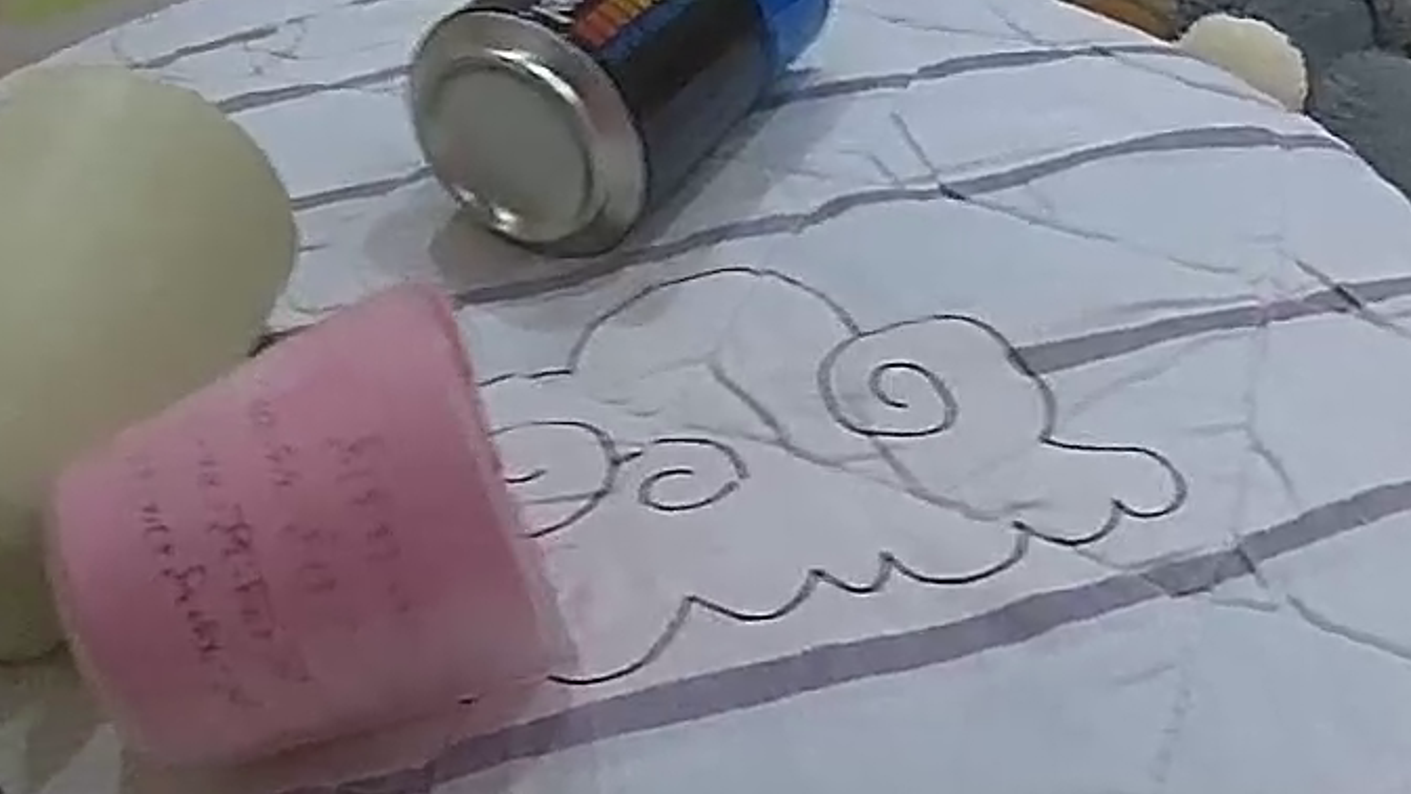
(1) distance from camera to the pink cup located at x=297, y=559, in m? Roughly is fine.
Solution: 0.18 meters
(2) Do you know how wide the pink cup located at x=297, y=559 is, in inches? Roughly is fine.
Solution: 3 inches
